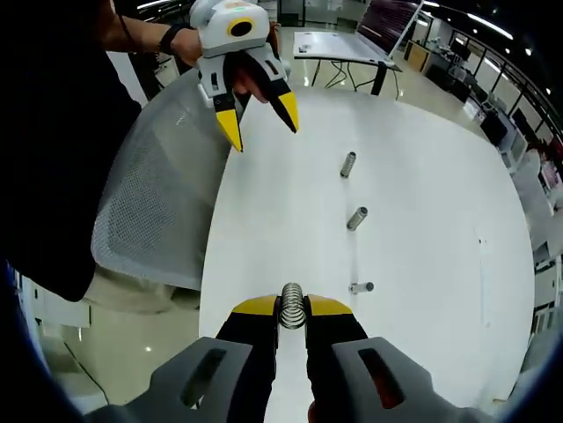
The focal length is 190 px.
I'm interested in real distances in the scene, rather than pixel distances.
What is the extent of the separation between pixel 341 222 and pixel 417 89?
351.3cm

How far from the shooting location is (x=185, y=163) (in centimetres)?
31.6

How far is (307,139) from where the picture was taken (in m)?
0.36

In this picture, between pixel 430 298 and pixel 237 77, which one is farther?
pixel 430 298

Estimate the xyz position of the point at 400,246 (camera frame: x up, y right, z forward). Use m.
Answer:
(-0.051, 0.187, 0.268)

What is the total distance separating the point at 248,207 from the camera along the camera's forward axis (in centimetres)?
29.8

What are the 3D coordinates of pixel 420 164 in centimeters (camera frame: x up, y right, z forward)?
(11.9, 30.7, 34.5)

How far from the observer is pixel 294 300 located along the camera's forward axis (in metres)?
0.12

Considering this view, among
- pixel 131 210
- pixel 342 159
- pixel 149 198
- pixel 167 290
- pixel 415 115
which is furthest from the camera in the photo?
pixel 415 115

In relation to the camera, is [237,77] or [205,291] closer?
[237,77]

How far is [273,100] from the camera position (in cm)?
18.8

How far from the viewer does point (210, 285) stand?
0.805 feet

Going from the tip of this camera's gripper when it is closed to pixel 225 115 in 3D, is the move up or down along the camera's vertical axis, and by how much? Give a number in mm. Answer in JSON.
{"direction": "up", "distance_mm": 164}

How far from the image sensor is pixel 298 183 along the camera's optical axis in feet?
1.04

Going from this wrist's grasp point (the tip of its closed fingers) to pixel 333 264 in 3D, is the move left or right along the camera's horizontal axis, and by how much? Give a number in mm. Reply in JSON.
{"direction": "right", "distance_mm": 62}

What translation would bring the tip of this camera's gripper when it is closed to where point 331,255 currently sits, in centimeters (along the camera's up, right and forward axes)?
(0.4, 5.8, 14.0)

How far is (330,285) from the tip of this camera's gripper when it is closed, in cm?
13.8

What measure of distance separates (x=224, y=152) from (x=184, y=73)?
0.704 ft

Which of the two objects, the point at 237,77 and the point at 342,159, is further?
the point at 342,159

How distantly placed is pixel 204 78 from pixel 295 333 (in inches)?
13.15

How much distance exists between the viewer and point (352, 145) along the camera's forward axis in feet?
1.18

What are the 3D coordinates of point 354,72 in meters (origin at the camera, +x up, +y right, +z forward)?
(2.073, 0.950, 2.001)

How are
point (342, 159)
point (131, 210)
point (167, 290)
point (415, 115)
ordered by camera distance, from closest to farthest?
point (131, 210) < point (167, 290) < point (342, 159) < point (415, 115)

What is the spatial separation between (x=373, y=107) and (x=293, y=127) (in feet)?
1.29

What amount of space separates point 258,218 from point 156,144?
0.732 feet

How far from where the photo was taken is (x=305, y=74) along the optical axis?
5.867ft

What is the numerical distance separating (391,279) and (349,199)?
0.15 m
